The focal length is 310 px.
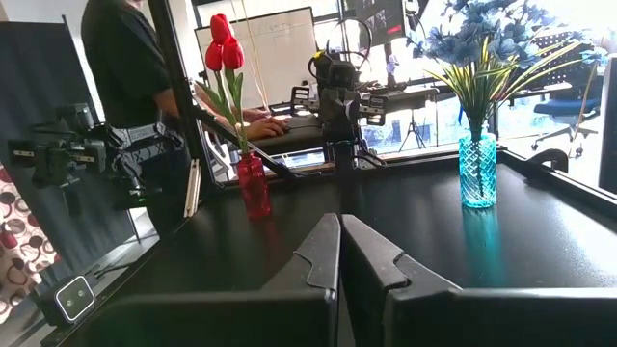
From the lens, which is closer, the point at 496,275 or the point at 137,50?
the point at 496,275

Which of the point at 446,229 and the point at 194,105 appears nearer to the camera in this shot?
the point at 446,229

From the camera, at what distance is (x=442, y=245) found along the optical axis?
433 millimetres

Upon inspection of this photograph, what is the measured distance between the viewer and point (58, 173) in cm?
64.3

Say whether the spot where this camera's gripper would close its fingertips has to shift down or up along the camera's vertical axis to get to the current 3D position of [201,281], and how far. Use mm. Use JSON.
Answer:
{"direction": "down", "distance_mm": 137}

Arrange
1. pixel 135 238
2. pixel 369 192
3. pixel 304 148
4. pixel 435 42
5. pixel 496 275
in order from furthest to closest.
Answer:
pixel 135 238
pixel 304 148
pixel 369 192
pixel 435 42
pixel 496 275

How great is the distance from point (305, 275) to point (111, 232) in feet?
9.702

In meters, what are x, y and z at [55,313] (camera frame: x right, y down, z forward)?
(-0.321, 0.174, 0.384)

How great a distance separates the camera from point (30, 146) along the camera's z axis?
64.0cm

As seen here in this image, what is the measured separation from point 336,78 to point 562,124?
3.296m

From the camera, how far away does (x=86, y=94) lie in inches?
89.85

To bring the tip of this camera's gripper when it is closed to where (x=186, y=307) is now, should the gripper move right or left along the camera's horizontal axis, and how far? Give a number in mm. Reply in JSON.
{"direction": "left", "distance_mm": 25}

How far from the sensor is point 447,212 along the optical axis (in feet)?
1.706

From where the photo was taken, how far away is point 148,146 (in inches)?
34.15

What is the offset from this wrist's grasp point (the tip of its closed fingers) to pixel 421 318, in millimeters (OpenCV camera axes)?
(5, 3, -63)

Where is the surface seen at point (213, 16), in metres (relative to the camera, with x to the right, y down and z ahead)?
(-0.160, -0.247, 0.491)

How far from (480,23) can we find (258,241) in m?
0.462

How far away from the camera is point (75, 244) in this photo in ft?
7.307

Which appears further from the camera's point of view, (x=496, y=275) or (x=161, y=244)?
(x=161, y=244)

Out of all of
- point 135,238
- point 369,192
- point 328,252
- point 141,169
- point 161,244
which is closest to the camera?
point 328,252

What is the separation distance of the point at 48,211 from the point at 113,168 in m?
1.825

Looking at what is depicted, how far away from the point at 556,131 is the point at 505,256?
11.050 ft

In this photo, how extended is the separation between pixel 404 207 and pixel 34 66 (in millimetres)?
2580

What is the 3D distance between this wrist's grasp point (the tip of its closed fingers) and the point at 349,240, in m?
0.025

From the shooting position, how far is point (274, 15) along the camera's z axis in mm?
3011

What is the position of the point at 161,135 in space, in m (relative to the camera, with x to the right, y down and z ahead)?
(-0.441, -0.109, 0.898)

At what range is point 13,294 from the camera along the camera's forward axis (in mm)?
1849
